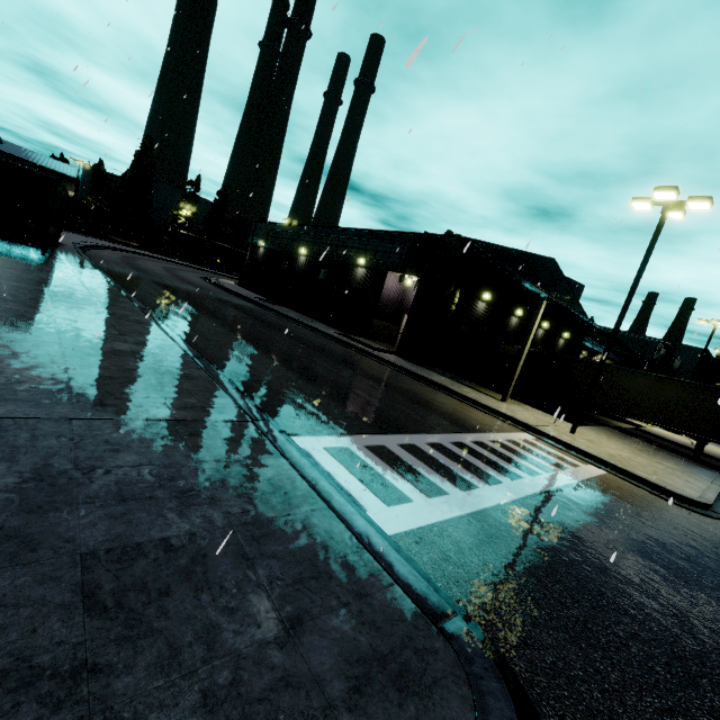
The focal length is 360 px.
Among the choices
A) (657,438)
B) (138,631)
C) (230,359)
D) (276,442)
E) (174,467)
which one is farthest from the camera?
(657,438)

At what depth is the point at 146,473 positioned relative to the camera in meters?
4.10

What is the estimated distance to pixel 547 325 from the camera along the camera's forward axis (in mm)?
31500

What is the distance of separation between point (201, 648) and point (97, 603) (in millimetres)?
817

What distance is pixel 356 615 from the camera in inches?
122

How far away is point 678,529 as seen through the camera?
8.59m

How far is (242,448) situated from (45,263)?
17.0 m

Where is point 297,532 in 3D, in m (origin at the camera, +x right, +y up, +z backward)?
(-0.68, -1.87, -3.91)

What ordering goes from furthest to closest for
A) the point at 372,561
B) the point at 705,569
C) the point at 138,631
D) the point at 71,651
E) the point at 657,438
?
1. the point at 657,438
2. the point at 705,569
3. the point at 372,561
4. the point at 138,631
5. the point at 71,651

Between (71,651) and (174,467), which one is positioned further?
(174,467)

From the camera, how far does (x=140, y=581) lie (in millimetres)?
2805

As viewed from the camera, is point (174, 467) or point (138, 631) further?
point (174, 467)

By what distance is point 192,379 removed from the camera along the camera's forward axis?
7469 millimetres

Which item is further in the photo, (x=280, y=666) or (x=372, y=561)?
(x=372, y=561)

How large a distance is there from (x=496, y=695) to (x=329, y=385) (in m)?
9.23

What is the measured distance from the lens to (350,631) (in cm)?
294

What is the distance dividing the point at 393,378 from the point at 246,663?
1417cm

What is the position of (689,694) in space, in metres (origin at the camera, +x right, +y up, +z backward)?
(3.43, -3.49, -3.75)

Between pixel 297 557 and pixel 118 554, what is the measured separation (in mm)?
1535

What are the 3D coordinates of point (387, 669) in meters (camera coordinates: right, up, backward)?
(0.21, -2.35, -2.72)

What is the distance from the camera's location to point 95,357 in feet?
23.0

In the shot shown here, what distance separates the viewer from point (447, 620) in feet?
11.0

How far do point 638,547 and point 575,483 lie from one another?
2759mm
